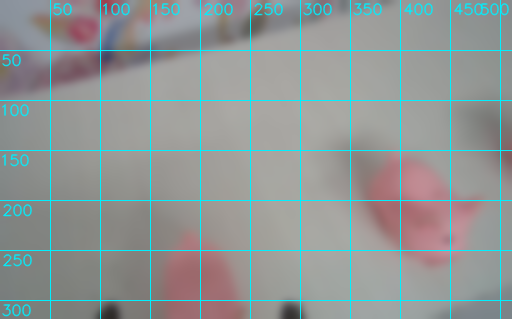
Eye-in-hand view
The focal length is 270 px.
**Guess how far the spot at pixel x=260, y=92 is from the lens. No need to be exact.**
about 0.20 m

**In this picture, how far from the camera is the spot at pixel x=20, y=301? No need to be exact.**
about 0.11 m

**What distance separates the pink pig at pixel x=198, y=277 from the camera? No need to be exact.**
about 0.11 m

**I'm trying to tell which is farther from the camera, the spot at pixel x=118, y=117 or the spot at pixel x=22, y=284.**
the spot at pixel x=118, y=117

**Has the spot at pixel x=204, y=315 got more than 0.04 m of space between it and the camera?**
yes

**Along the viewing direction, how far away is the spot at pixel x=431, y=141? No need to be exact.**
about 0.19 m

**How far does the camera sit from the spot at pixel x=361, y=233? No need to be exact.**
about 0.16 m

